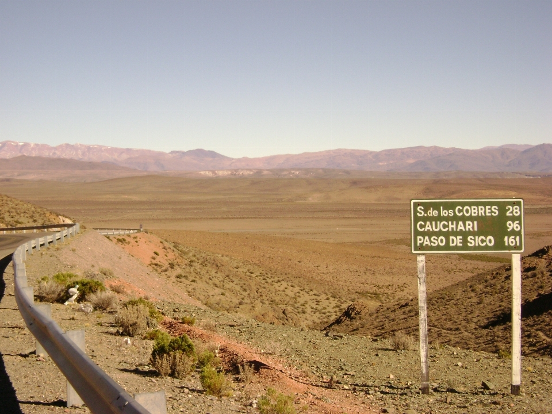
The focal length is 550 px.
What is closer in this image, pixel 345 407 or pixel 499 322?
pixel 345 407

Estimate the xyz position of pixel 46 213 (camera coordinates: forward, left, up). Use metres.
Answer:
(47.59, 19.81, -0.57)

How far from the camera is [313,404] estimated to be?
7234 millimetres

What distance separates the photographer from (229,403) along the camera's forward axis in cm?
664

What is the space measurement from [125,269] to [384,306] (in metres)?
12.2

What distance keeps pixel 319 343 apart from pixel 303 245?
35.6m

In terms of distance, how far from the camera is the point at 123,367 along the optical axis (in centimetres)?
730

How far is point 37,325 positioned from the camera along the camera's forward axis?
5.66 m

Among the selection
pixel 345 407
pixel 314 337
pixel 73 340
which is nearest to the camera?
pixel 73 340

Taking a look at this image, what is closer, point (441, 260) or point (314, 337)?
point (314, 337)

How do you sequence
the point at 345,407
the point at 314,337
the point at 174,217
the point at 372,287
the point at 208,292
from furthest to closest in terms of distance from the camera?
the point at 174,217
the point at 372,287
the point at 208,292
the point at 314,337
the point at 345,407

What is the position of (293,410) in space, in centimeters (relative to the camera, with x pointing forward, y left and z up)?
(624, -20, -230)

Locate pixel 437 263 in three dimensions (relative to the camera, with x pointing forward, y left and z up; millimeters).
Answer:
(41531, -12166, -4272)

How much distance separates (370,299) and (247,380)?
2283 centimetres

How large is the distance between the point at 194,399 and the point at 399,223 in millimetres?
69209

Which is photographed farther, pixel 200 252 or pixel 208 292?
pixel 200 252

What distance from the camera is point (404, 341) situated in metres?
11.6

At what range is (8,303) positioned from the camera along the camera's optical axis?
424 inches

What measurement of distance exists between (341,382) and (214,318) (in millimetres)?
5591

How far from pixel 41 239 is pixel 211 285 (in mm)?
9835

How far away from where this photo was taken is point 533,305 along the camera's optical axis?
13445mm

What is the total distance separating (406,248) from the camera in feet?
170

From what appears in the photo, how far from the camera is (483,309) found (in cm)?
1477
